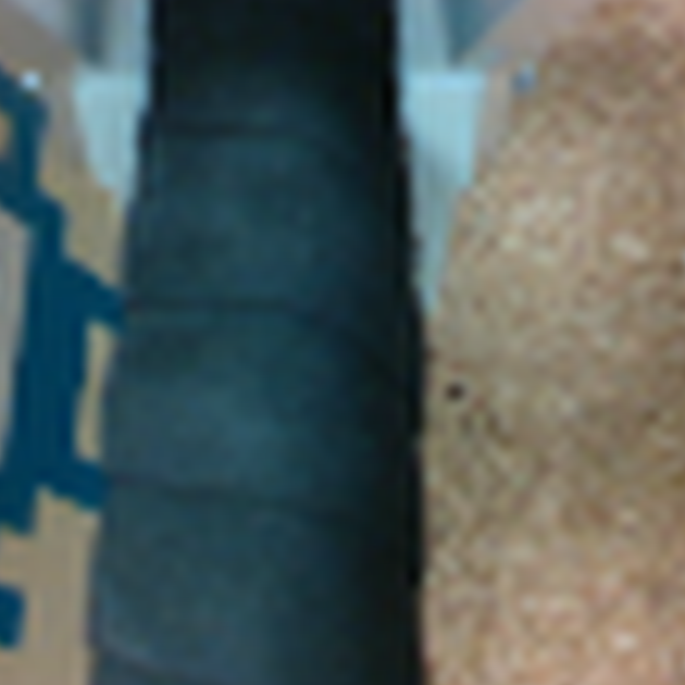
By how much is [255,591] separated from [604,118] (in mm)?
200

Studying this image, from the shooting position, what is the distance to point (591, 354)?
268 millimetres

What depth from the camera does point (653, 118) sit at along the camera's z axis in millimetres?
283

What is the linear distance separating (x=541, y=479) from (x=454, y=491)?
18 millimetres

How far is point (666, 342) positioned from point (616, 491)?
32 mm

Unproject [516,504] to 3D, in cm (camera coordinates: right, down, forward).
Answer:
(3.5, 3.2, 26.2)

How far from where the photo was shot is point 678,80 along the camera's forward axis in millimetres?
284

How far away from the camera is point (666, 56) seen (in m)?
0.287

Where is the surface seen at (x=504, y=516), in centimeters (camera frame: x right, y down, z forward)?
(3.2, 3.5, 26.2)

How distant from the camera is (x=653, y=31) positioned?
0.290m

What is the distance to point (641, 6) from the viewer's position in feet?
0.964

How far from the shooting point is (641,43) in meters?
0.291

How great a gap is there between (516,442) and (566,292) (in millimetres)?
34

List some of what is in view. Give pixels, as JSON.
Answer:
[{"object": "dark vertical strip", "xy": [280, 404]}]

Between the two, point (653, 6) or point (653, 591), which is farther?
point (653, 6)

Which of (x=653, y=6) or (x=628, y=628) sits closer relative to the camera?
(x=628, y=628)

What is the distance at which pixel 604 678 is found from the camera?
0.243m
